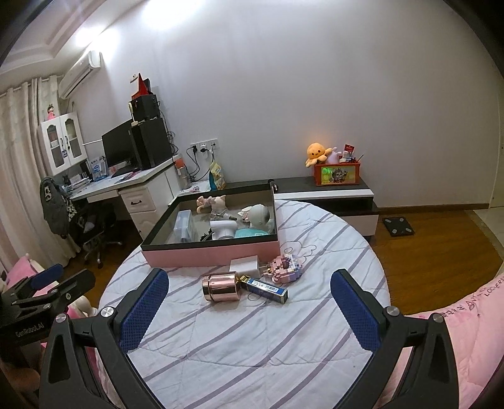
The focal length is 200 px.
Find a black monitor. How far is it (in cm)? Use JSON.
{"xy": [118, 148], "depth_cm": 147.6}
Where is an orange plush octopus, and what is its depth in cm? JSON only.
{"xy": [317, 153], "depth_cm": 121.2}
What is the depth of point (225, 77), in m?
1.190
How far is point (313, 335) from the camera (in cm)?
20.5
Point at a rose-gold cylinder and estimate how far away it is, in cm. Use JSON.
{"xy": [220, 287], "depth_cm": 27.2}
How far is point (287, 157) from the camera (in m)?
1.440
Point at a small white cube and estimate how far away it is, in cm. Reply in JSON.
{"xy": [244, 266], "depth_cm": 31.8}
